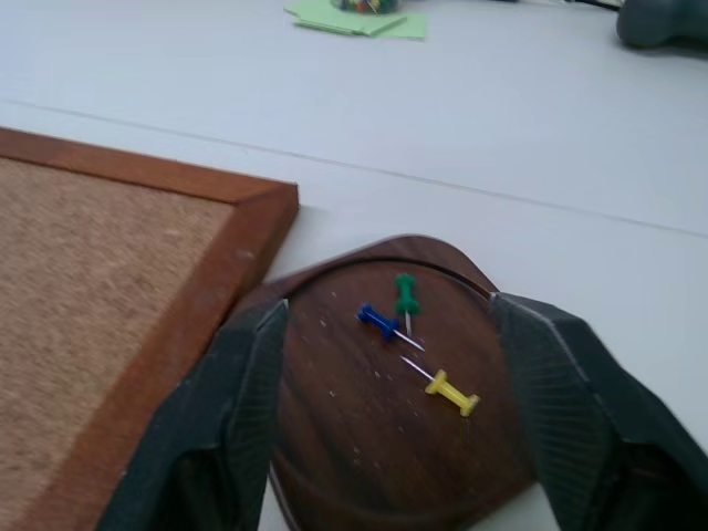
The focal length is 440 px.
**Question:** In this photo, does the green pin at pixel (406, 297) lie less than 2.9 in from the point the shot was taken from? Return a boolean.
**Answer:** False

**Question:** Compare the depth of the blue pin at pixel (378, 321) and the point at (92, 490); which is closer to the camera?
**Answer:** The point at (92, 490)

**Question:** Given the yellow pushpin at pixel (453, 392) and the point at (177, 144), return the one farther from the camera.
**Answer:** The point at (177, 144)

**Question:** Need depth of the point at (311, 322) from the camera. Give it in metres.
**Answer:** 0.14 m

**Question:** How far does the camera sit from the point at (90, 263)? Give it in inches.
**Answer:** 6 in

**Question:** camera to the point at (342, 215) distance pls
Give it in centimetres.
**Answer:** 20 cm

